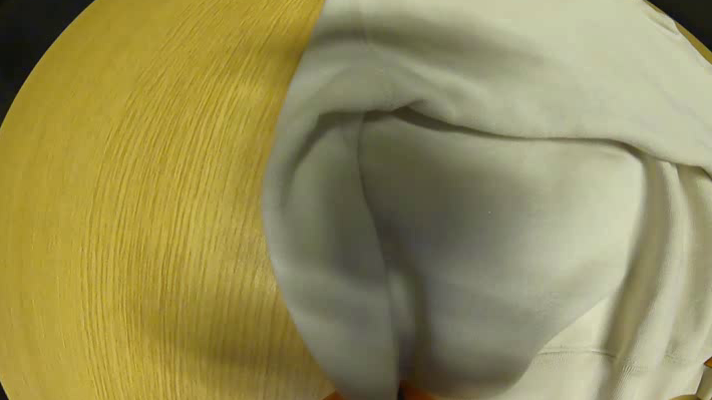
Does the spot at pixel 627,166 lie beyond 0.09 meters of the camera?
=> yep
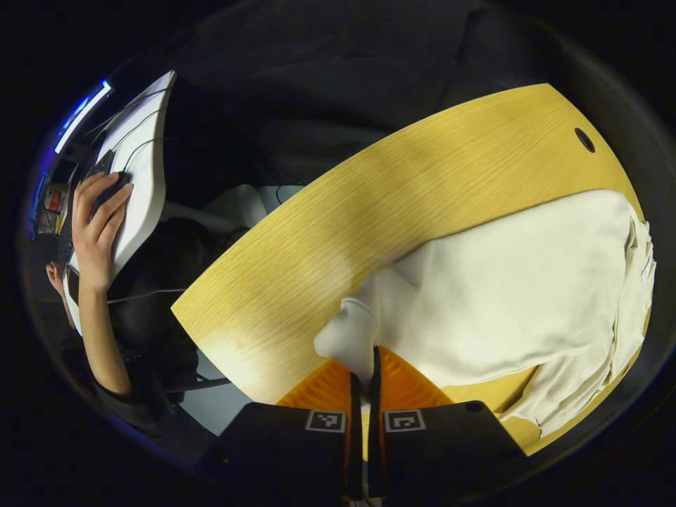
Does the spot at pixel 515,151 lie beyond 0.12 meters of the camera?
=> yep
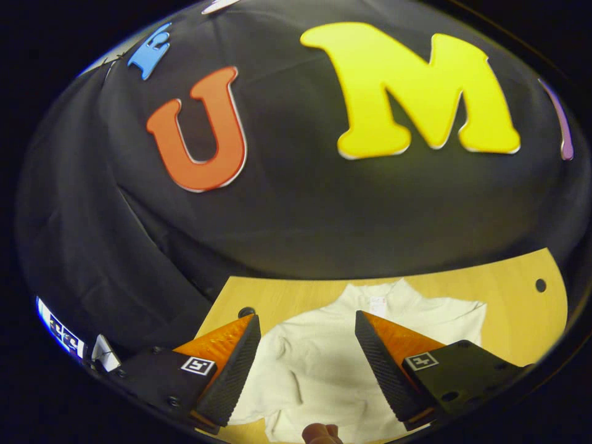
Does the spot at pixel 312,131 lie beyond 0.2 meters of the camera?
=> yep
